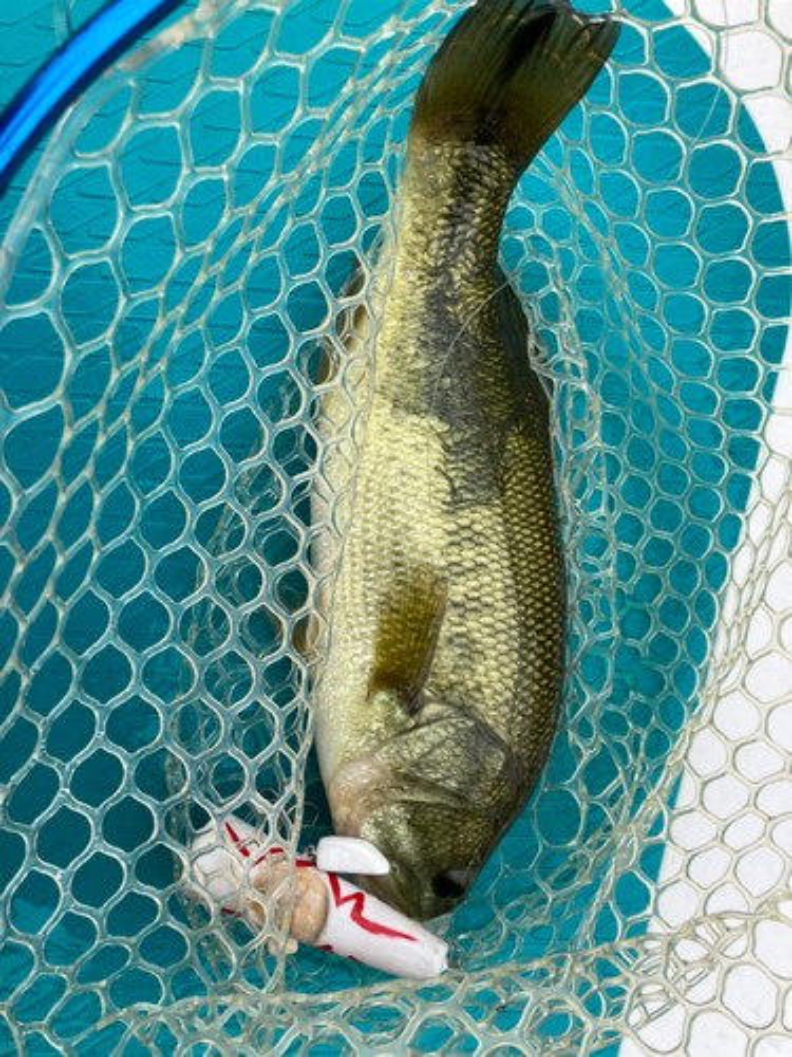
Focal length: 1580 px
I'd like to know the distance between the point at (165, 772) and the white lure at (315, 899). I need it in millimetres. Close to 87 millimetres.
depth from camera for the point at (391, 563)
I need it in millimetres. Somewhere near 638 millimetres.
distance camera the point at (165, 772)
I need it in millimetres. Close to 664 millimetres.
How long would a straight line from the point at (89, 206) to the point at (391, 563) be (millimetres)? It comes to 204 millimetres.
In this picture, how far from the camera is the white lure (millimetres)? Maybe 627 millimetres.
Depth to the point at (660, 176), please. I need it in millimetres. Depth: 732 millimetres.
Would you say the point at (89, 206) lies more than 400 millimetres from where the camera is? Yes
